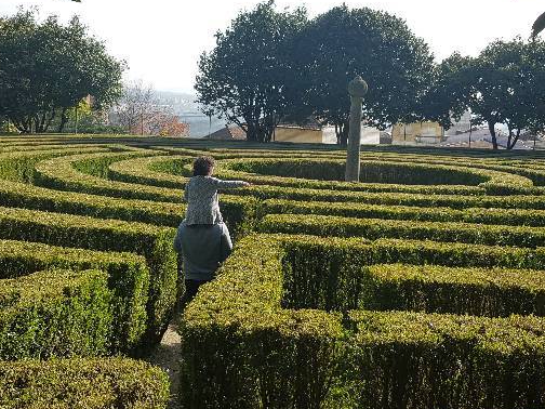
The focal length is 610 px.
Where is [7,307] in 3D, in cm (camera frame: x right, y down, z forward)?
(-268, 104, 613)

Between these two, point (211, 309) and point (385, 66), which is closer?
point (211, 309)

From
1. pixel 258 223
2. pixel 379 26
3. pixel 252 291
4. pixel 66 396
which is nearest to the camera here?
pixel 66 396

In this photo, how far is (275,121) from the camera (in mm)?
49979

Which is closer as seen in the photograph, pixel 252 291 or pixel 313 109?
pixel 252 291

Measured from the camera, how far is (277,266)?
7864 millimetres

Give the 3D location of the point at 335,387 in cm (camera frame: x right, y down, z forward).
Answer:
(59, 170, 559)

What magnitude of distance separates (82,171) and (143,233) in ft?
41.6

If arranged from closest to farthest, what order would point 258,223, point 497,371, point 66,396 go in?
point 66,396 < point 497,371 < point 258,223

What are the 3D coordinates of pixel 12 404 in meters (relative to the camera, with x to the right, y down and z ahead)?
(-1.78, 1.36, 4.14)

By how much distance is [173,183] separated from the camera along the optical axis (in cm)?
1532

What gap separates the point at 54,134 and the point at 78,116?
29.5m

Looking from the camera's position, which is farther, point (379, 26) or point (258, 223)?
point (379, 26)

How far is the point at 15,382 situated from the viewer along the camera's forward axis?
453cm

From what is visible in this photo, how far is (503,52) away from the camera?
44578 millimetres

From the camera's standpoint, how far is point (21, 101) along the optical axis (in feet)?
136

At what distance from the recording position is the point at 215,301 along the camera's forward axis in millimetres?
6069

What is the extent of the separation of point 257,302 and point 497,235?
18.5 feet

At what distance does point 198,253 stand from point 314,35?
3892 centimetres

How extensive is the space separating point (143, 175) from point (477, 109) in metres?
35.5

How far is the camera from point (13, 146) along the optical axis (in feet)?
77.3

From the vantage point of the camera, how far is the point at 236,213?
12.3m

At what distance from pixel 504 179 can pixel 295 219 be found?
10249 millimetres
